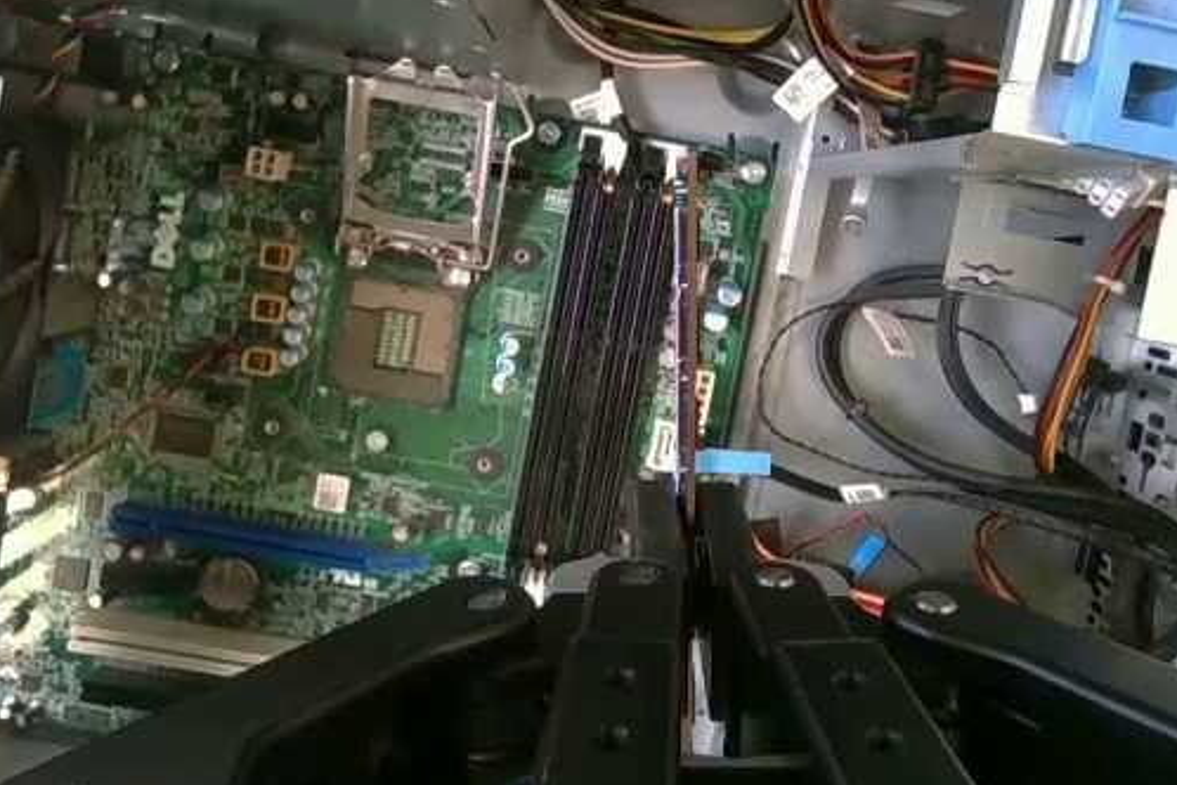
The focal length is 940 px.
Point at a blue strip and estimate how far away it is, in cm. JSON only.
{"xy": [133, 518], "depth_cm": 31.4}
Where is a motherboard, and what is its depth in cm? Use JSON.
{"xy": [317, 393], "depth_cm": 32.4}
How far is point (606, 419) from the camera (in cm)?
32.4
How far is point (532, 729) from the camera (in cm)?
10.8
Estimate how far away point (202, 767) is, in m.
0.077
